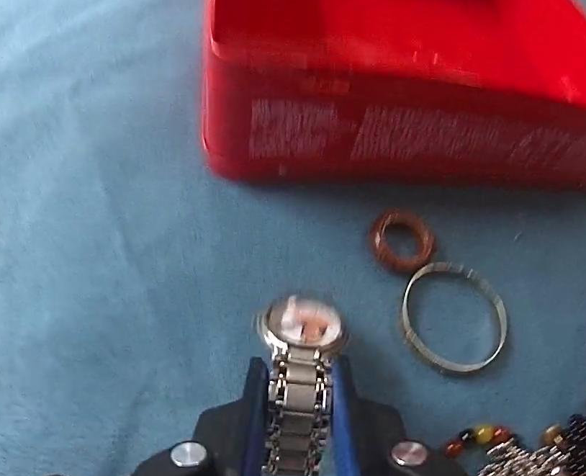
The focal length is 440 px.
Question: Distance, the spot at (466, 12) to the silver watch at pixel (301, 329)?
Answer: around 28.8cm

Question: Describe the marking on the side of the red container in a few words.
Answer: blurry blocks of pale text

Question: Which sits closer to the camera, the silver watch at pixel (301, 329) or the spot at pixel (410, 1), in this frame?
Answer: the silver watch

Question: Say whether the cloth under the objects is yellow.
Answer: No, it's blue.

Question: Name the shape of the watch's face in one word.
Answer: oval

